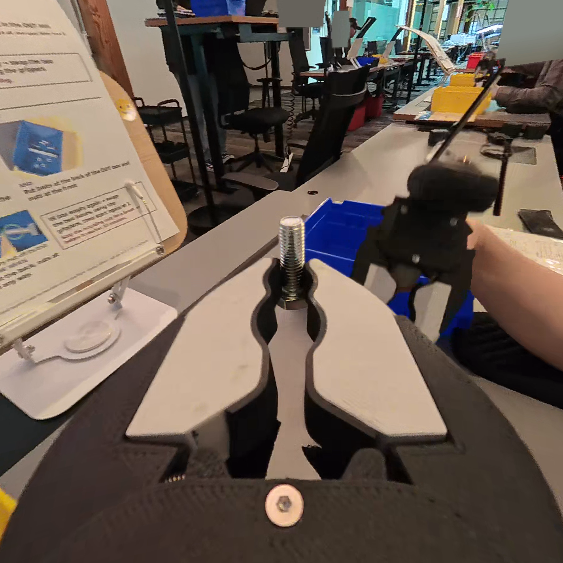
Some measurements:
point (554, 169) camera range (millimetres)	1115
point (233, 352) camera distance (millimetres)	83
point (375, 283) depth (millimetres)	270
distance from camera to point (259, 15) (millimetres)	2497
point (0, 498) z-depth (millimetres)	242
measured depth of point (226, 451) (millimetres)	70
point (340, 210) depth (millimetres)	648
distance point (0, 498) to point (375, 283) (millimetres)	328
